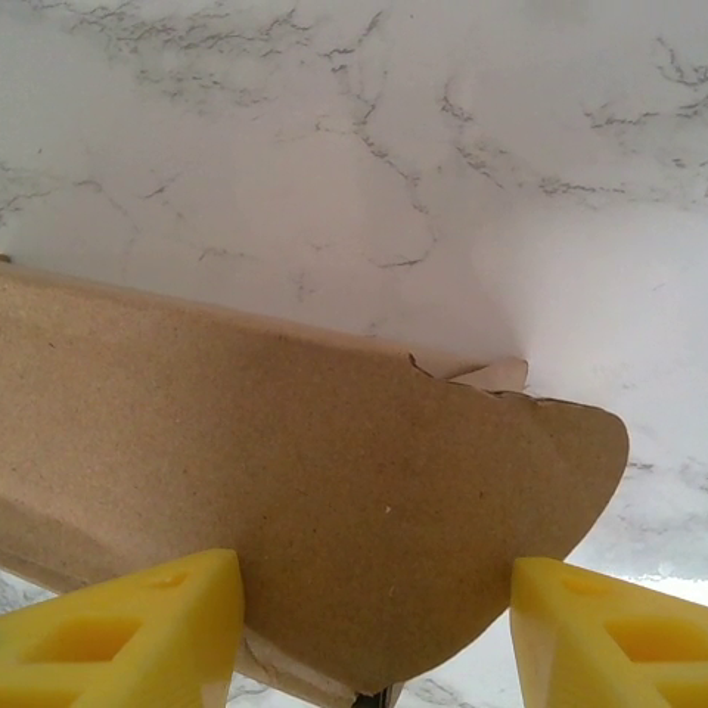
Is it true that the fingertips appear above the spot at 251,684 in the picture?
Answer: Yes.
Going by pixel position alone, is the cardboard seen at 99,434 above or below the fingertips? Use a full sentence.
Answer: In the image, the cardboard seen at 99,434 is above the fingertips.
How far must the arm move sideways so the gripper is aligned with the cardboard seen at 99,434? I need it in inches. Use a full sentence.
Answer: The lateral move that lines the hand up with the cardboard seen at 99,434 is 2.0 inches to the left.
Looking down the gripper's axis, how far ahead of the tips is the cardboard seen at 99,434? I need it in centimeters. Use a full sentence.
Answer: The forward distance from the fingertips along the tool axis to the cardboard seen at 99,434 is 2.2 centimeters.
